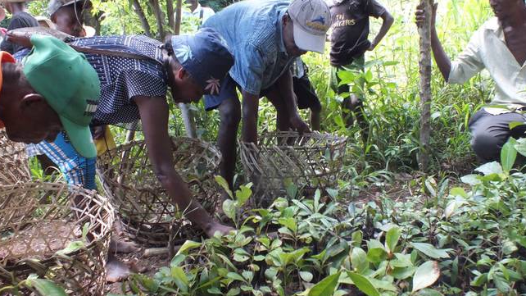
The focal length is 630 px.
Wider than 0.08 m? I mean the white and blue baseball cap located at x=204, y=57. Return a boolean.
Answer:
True
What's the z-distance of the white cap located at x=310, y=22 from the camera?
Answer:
~2.4 m
